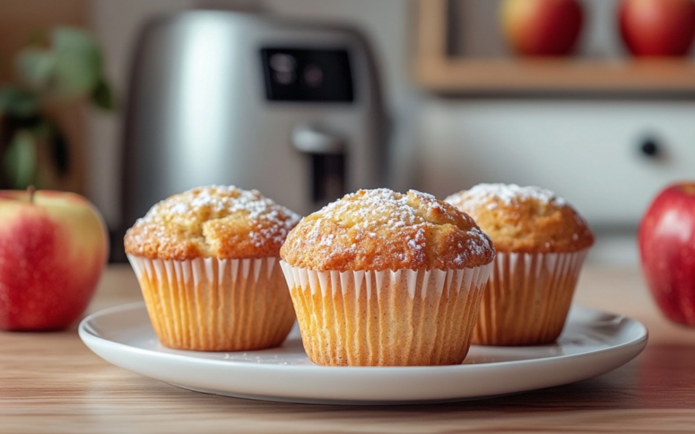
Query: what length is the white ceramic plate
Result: 7.2 inches
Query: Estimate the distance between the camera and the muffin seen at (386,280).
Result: 19.1 inches
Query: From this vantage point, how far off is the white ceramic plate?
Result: 17.2 inches
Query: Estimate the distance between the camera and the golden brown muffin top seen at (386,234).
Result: 19.0 inches
